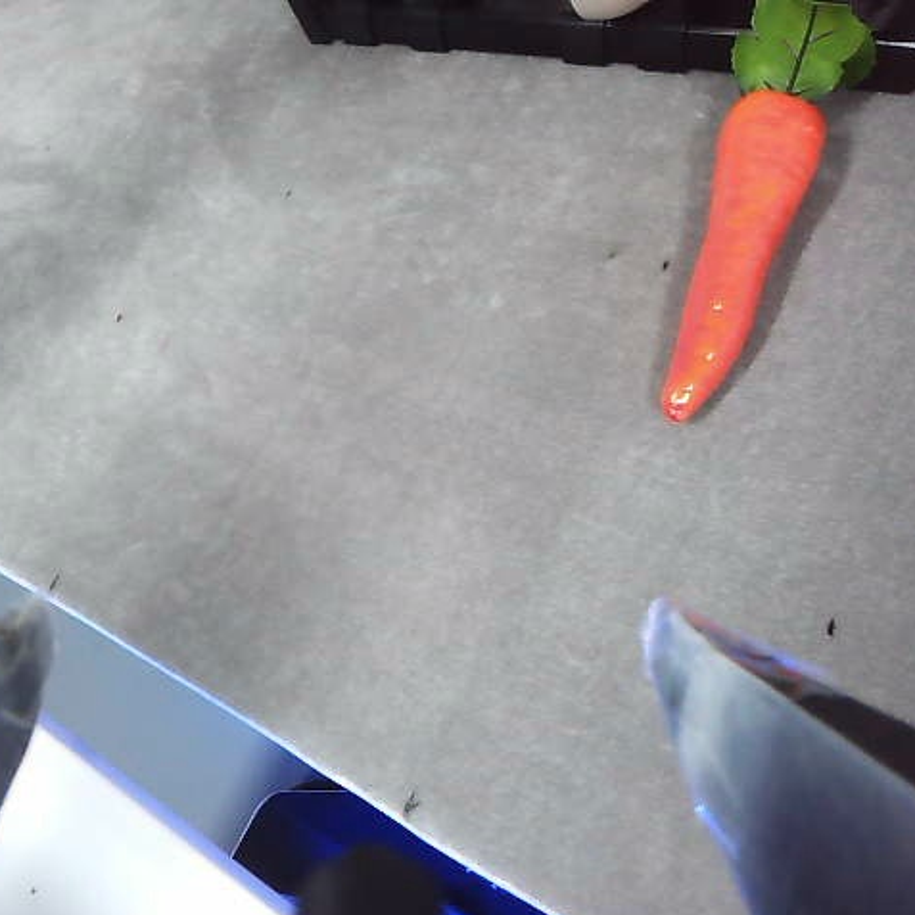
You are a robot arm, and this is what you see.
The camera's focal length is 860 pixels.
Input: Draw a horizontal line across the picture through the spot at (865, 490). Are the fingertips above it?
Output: No.
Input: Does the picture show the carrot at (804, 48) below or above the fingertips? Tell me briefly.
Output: In the picture, the carrot at (804, 48) is above the fingertips.
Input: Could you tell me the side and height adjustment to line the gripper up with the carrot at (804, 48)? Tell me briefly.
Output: The offset is 178 mm right and 99 mm up.
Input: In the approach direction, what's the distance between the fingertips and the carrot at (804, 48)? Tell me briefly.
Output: 262 mm along the approach axis.
